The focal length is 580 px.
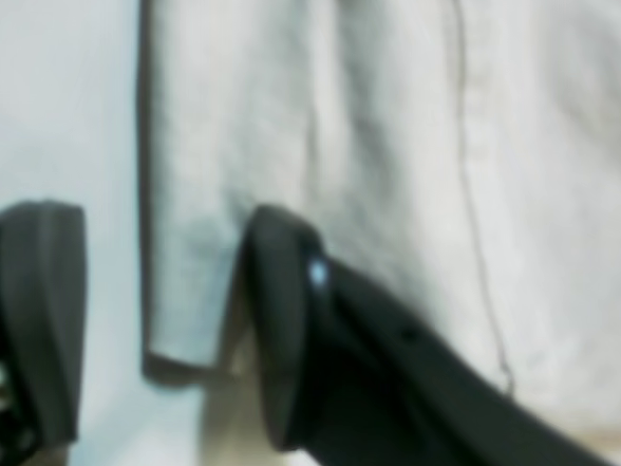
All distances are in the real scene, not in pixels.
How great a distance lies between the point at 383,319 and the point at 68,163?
0.072 m

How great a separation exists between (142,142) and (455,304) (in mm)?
71

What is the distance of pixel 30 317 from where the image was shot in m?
0.077

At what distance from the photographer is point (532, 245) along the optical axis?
0.437ft

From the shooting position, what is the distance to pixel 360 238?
0.404ft

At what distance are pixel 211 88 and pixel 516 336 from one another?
0.258 feet

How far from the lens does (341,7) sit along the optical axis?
0.128m

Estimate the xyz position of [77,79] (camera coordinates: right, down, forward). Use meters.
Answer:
(-0.048, -0.032, 0.116)

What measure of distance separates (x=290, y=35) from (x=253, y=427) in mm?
81

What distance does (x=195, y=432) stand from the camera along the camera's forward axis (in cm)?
11.3

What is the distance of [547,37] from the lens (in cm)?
14.0

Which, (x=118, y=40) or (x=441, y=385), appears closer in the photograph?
(x=441, y=385)

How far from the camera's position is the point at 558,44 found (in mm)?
140

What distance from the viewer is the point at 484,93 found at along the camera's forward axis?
134 millimetres

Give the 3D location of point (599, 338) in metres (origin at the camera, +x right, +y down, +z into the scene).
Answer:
(0.056, 0.022, 0.132)

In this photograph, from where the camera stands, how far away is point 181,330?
112mm

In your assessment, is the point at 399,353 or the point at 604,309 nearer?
the point at 399,353

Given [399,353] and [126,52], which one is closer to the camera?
[399,353]

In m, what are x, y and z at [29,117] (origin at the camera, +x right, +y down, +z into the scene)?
(-0.058, -0.024, 0.113)

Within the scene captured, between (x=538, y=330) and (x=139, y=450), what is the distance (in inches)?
3.31

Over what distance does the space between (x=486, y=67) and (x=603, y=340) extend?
0.197ft
